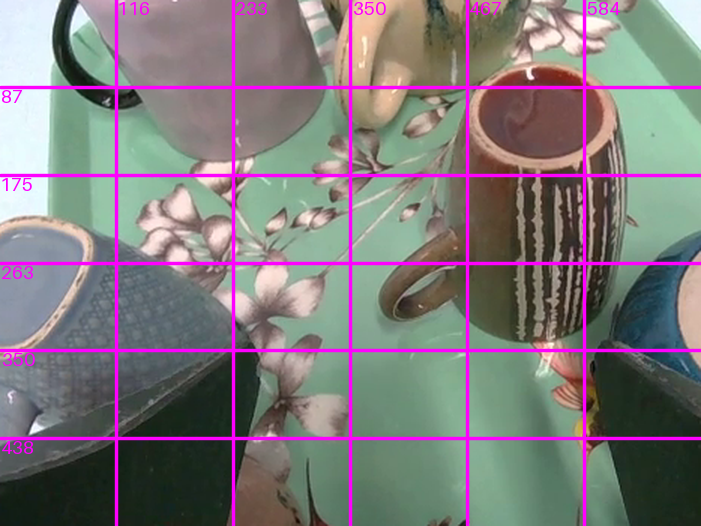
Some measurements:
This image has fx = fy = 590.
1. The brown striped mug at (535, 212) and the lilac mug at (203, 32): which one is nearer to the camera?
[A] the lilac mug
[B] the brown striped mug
B
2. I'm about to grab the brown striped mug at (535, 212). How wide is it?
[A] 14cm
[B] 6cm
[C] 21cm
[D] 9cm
B
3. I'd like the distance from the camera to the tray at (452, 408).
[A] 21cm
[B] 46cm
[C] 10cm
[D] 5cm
A
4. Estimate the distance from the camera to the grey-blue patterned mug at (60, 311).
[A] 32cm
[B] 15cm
B
